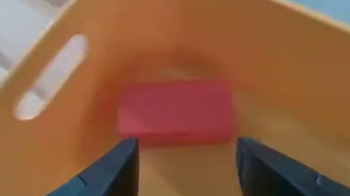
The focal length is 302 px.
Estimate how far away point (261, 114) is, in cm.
17.9
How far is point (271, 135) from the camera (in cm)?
17.5
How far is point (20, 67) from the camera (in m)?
0.122
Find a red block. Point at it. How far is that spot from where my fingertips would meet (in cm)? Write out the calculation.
Where the fingertips would meet: pixel (193, 149), depth ≈ 10.9 cm
Red block: pixel (176, 112), depth ≈ 15.6 cm
Ahead = object depth - fingertip depth = 15.6 - 10.9 = 4.7 cm
Right of the fingertips ≈ -0.4 cm
Down from the fingertips ≈ -1.1 cm
Total distance = sqrt(ahead^2 + right^2 + down^2) = sqrt(4.7^2 + (-0.4)^2 + (-1.1)^2) = 4.8 cm
